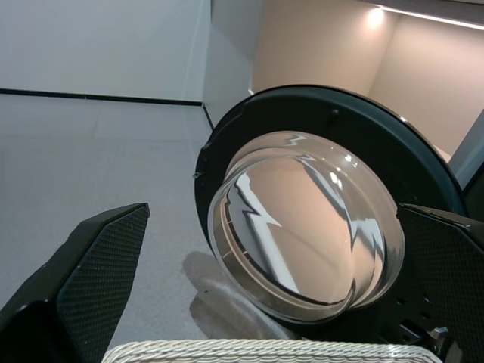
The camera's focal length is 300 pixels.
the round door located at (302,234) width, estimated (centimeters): 33.1
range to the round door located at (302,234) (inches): 15.7
